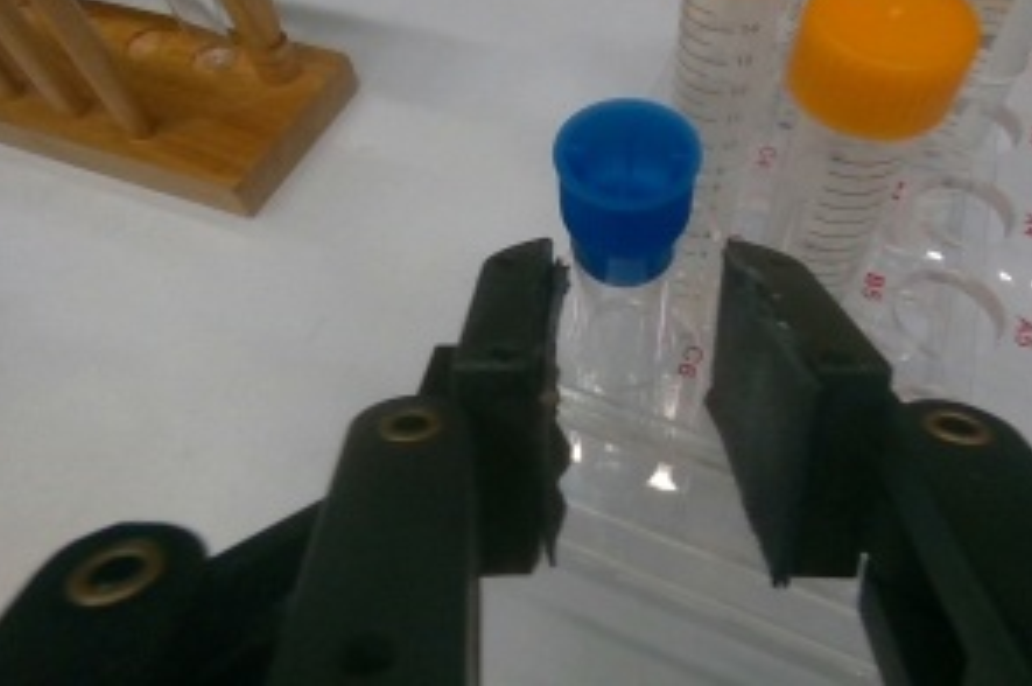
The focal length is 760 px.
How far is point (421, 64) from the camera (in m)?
0.28
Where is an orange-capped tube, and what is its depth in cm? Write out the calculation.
Pixel: (890, 26)
Endpoints: (787, 80), (909, 149)
Span in pixels = sqrt((909 - 787)^2 + (149 - 80)^2) = 140 px
Actual span ≈ 1.7 cm
Distance = focal length * actual span / span in pixels = 760 * 1.7 / 140 = 9.2 cm
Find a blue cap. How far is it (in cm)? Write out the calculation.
Pixel: (627, 152)
Endpoints: (626, 99), (626, 285)
Span in pixels = 285 - 99 = 186 px
Actual span ≈ 1.8 cm
Distance = focal length * actual span / span in pixels = 760 * 1.8 / 186 = 7.4 cm
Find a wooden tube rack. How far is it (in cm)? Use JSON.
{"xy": [40, 89], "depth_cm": 24.0}
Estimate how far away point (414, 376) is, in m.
0.20
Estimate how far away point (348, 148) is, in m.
0.26
